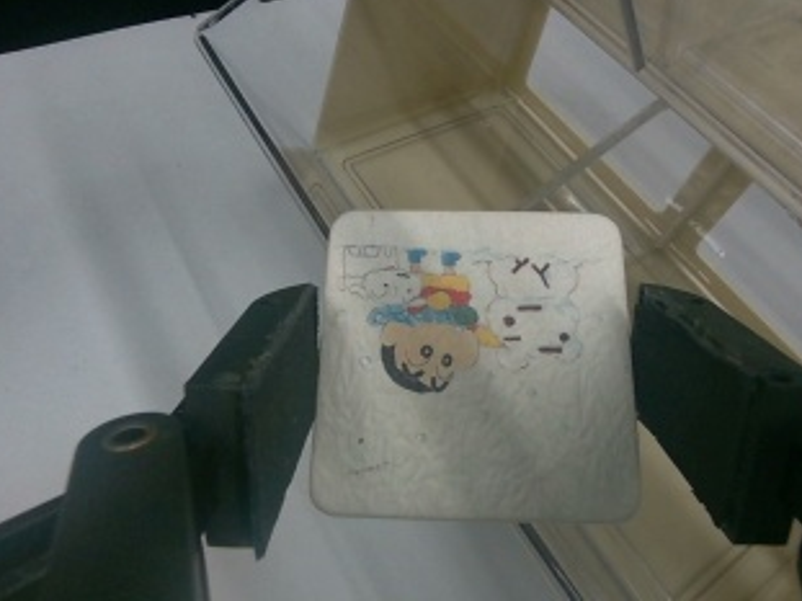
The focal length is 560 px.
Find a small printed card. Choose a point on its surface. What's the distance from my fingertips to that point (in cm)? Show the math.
Where the fingertips would meet: at (471, 323), depth ≈ 11.2 cm
Small printed card: at (475, 426), depth ≈ 8.4 cm
Ahead = object depth − fingertip depth = 8.4 − 11.2 = -2.8 cm
Right of the fingertips ≈ -0.2 cm
Down from the fingertips ≈ 1.4 cm
Straight-line distance = √(ahead² + right² + down²) = √((-2.8)² + (-0.2)² + 1.4²) = 3.1 cm
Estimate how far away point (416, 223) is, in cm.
9.5
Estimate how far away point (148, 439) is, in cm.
6.2
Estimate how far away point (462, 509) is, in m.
0.081
